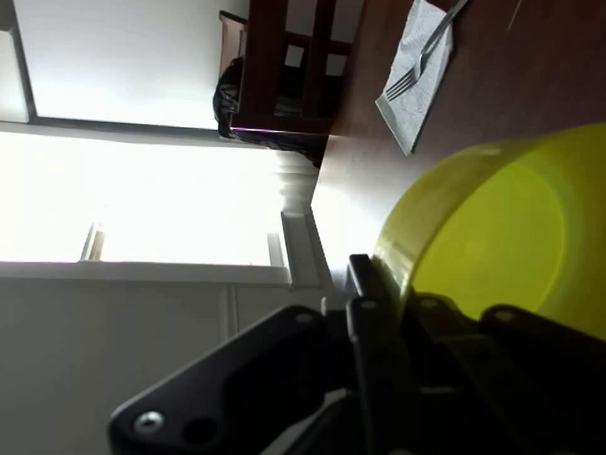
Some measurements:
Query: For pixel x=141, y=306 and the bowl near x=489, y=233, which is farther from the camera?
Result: pixel x=141, y=306
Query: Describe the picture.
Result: A sideways view from a gripper camera shows black gripper jaws at a yellow bowl on a dark wooden table, in a room with a bright window.
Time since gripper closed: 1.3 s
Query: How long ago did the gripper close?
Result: The gripper closed 1.3 s ago.
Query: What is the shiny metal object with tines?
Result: It is a fork.
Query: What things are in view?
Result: Bowl, fork, napkin, table, chair, window, gripper
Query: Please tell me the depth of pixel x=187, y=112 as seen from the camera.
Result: 2.42 metres
